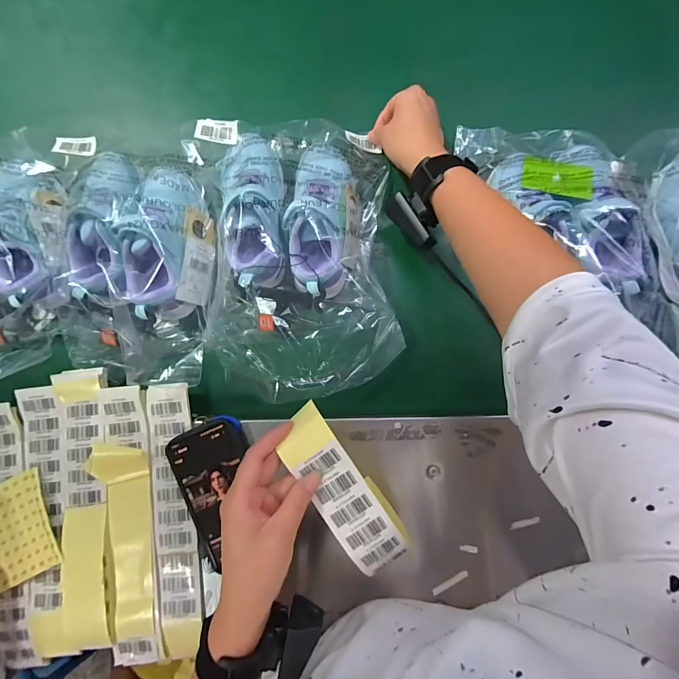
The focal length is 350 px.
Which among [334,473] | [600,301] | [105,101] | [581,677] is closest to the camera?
[581,677]

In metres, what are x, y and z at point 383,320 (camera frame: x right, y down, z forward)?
(0.050, -0.022, 0.398)

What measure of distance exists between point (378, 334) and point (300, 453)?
0.515 ft

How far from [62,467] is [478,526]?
1.718ft

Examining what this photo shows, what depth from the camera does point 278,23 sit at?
47.5 cm

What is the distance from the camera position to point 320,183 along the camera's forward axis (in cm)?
40.7

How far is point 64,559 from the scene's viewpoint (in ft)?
1.309

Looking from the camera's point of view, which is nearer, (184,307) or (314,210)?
(314,210)

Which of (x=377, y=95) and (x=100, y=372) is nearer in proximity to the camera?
(x=100, y=372)

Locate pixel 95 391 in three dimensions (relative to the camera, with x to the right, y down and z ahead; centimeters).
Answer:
(-29.4, 6.3, 41.9)

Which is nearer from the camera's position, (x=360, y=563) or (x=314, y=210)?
(x=360, y=563)

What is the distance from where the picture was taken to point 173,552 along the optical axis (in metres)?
0.404

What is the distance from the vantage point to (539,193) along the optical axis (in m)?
0.396

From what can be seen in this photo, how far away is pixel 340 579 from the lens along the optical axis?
44.0 cm

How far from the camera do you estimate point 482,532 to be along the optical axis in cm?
45.1

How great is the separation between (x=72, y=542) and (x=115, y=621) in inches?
4.02

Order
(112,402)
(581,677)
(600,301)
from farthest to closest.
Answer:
(112,402), (600,301), (581,677)

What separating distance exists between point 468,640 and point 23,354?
19.49 inches

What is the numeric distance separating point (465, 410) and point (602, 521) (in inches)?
9.97

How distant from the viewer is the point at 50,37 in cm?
49.8

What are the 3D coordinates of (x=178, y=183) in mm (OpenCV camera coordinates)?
(-186, -180, 401)

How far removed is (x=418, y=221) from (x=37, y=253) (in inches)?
17.71

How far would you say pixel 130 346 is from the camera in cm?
37.9
